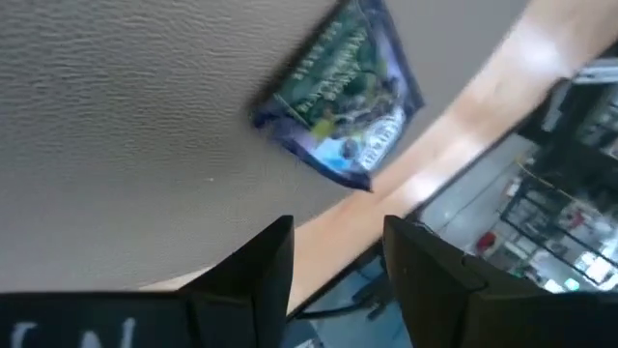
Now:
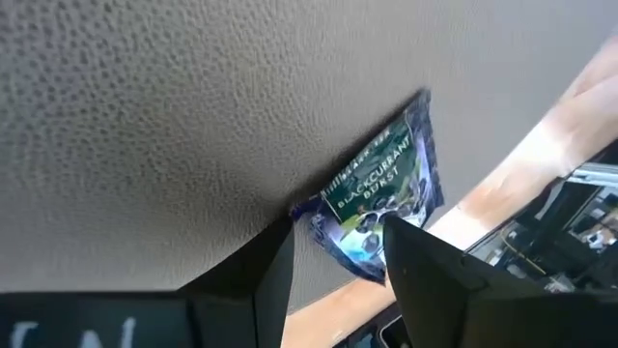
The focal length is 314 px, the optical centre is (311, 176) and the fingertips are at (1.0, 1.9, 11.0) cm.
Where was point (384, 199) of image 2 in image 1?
[352, 101]
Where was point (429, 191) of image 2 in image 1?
[403, 90]
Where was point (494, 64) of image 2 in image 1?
out of view
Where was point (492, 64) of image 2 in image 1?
out of view
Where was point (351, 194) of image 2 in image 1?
[314, 96]
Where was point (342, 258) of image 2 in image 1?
[322, 168]
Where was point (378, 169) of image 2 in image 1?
[337, 66]
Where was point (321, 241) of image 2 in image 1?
[293, 149]
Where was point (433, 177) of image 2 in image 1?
[405, 74]
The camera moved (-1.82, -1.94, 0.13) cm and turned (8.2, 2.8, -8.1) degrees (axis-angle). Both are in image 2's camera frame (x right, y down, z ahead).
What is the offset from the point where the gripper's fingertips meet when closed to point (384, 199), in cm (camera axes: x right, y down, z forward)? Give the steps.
Match in image 1: (352, 101)
Lens distortion: small
With the camera's turn undone = (352, 101) rotated by (-8.2, -2.8, 8.1) degrees = (343, 153)
Disparity in y = 153 - 199 = -46 px
Pixels from centre = 153 - 176 = -23 px
Depth = (focal length * move down - pixels from centre * move ahead) / disparity = (314 * (-1.94) - (-23) * 0.13) / (-46) = (-609.16 - (-2.99)) / (-46) = -606.17 / (-46) = 13.2 cm
Right of the camera = (x - centre x) * depth / focal length = (384 - 311) * 13.2 / 314 = 3.1 cm
Down from the camera = (y - centre y) * depth / focal length = (199 - 176) * 13.2 / 314 = 1.0 cm
From the fingertips = (right, down, depth) - fingertips = (3.1, 1.0, 13.2) - (1.0, 1.9, 11.0) = (2.1, -0.9, 2.2) cm
Between the fingers? no
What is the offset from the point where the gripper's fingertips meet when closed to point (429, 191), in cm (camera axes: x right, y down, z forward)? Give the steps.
Match in image 1: (403, 90)
Lens distortion: small
With the camera's turn undone = (403, 90) rotated by (-8.2, -2.8, 8.1) degrees = (392, 150)
Disparity in y = 150 - 191 = -41 px
Pixels from centre = 150 - 176 = -26 px
Depth = (focal length * move down - pixels from centre * move ahead) / disparity = (314 * (-1.94) - (-26) * 0.13) / (-41) = (-609.16 - (-3.38)) / (-41) = -605.78 / (-41) = 14.8 cm
Right of the camera = (x - centre x) * depth / focal length = (429 - 311) * 14.8 / 314 = 5.6 cm
Down from the camera = (y - centre y) * depth / focal length = (191 - 176) * 14.8 / 314 = 0.7 cm
From the fingertips = (right, down, depth) - fingertips = (5.6, 0.7, 14.8) - (1.0, 1.9, 11.0) = (4.6, -1.2, 3.8) cm
Between the fingers? no
